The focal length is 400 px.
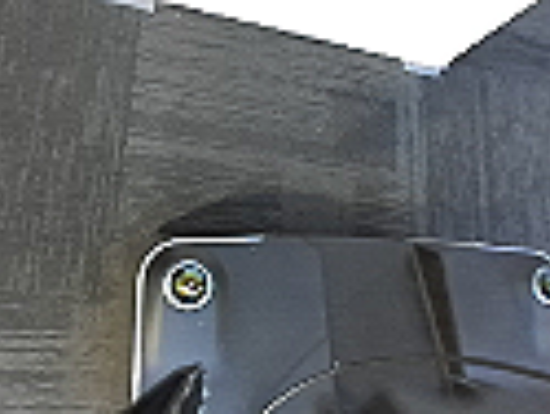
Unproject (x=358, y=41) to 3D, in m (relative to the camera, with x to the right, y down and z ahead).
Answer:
(0.188, -0.375, 0.918)

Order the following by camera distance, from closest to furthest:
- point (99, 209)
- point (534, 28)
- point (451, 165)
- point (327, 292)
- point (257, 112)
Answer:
point (327, 292) < point (99, 209) < point (257, 112) < point (451, 165) < point (534, 28)

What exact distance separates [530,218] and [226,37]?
866mm

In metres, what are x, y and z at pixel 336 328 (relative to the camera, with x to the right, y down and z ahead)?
(0.080, 0.159, 0.519)

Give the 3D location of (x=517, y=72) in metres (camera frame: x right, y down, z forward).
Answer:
(0.660, -0.367, 1.129)

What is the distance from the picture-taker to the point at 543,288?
607 mm

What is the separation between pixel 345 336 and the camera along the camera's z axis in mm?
519

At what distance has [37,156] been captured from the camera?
64.1 centimetres

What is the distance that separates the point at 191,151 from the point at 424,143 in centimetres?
55.5

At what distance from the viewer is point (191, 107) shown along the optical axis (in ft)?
2.489

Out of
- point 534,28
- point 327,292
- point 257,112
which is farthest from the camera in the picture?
point 534,28

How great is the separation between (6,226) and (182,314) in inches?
15.22

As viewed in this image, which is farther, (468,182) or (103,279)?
(468,182)

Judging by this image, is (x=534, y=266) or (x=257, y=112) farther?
(x=257, y=112)

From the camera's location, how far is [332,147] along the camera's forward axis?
2.823 feet

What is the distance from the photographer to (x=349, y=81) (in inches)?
35.85

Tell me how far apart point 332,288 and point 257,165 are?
333 millimetres

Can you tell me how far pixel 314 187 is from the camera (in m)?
0.826

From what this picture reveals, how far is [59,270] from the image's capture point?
622mm

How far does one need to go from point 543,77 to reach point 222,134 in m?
0.971

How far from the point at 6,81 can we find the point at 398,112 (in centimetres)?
80.0

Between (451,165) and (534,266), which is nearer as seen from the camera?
(534,266)

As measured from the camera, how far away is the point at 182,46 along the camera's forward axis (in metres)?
0.776
